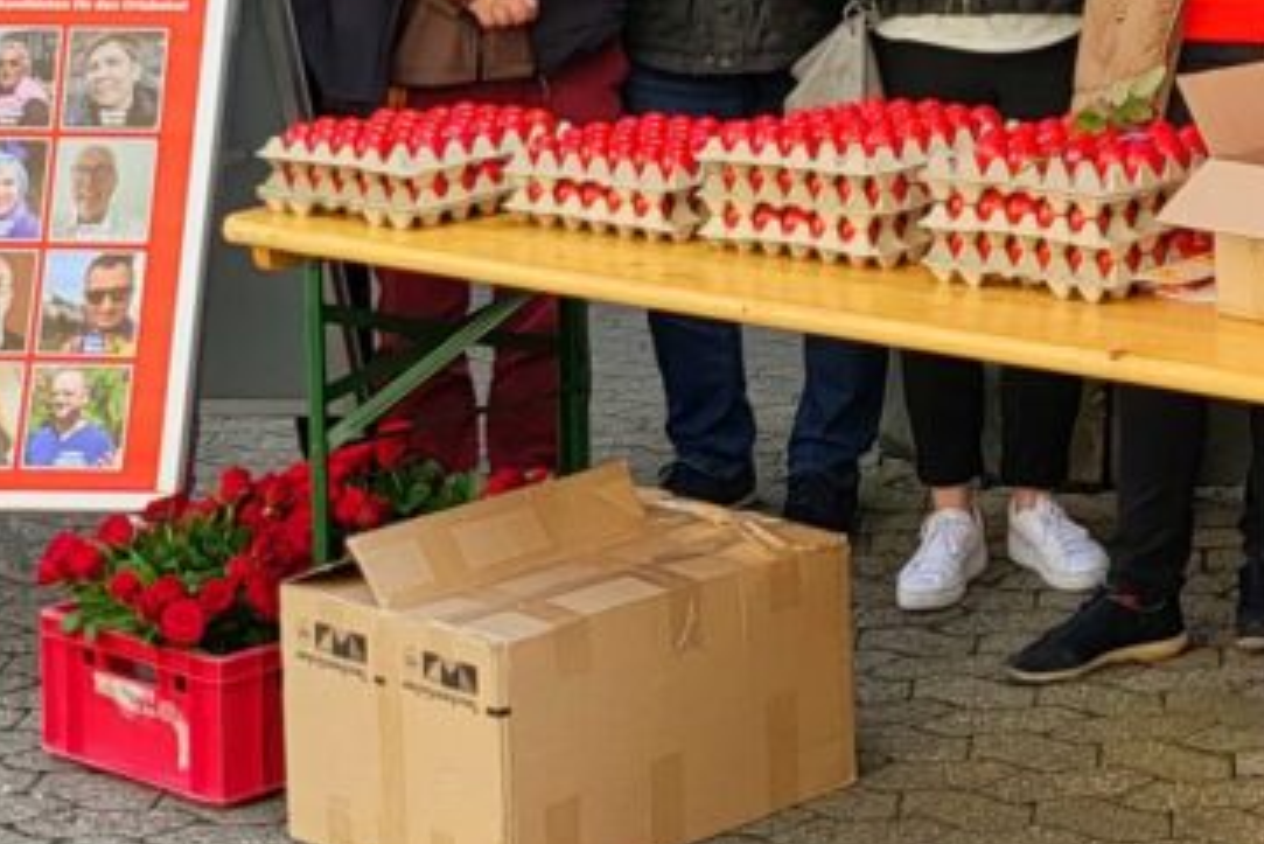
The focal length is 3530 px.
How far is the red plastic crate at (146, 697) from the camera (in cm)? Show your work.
Edges: (38, 694), (284, 732)
Real span ≈ 33.9 cm
Apparent span = √((284 - 38)² + (732 - 694)²) = 249 px
Distance from the camera = focal length × real span / apparent span = 3530 × 33.9 / 249 = 480.6 cm
